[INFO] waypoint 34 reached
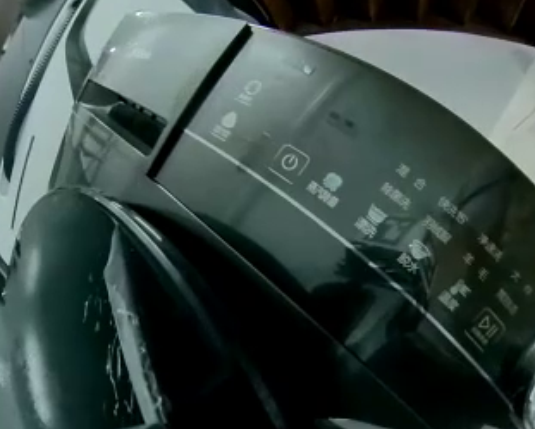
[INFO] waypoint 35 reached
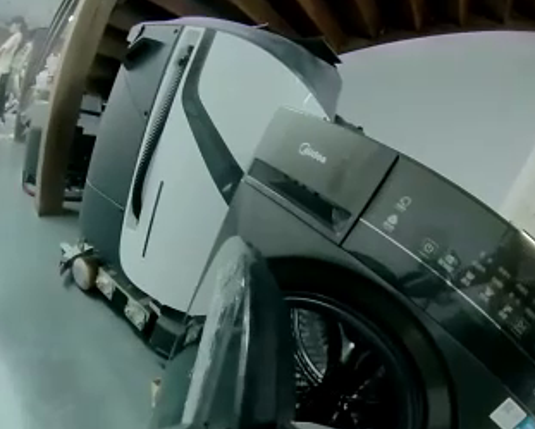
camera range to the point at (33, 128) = 128.9 centimetres.
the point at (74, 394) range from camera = 50.8 centimetres.
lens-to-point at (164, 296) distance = 71.0 centimetres.
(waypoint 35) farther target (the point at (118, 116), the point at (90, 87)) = The point at (90, 87).
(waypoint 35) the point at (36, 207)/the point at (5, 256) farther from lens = The point at (36, 207).
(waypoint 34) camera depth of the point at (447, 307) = 11.1 centimetres.
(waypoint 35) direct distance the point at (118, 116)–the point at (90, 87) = 100.8 centimetres.
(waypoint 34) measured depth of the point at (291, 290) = 13.7 centimetres.
